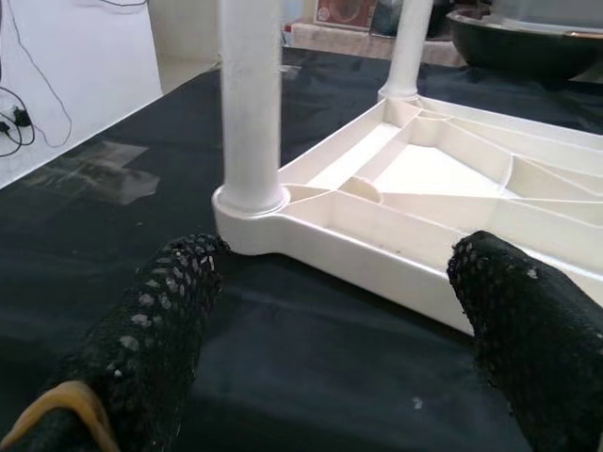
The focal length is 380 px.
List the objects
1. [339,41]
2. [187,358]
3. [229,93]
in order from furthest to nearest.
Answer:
[339,41], [229,93], [187,358]

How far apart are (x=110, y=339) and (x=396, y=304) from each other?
0.625ft

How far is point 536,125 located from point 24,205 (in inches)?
19.20

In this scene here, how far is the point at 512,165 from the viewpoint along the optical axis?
33.3 cm

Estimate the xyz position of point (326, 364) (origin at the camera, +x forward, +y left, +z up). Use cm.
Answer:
(19.3, -1.0, -7.3)

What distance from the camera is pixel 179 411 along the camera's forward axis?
0.071m

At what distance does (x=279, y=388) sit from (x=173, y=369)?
0.126 m

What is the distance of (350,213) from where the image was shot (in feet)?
0.865

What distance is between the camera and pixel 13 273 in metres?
0.231

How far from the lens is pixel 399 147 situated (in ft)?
1.259

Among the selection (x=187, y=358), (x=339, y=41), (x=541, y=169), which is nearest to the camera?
(x=187, y=358)

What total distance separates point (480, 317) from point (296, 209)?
0.572 ft

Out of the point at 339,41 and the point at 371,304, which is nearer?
the point at 371,304

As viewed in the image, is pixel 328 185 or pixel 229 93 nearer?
pixel 229 93

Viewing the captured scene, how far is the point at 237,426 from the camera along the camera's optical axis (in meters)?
0.167

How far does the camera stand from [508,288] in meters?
0.077

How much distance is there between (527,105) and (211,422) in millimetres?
611

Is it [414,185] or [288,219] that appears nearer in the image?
[288,219]

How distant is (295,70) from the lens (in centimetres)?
66.2

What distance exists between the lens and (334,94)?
558 millimetres

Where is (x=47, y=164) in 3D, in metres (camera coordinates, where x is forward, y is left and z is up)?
(0.346, 0.239, 0.053)

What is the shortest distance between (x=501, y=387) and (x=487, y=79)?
0.737 m

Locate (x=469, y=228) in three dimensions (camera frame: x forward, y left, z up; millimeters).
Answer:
(270, -116, -4)
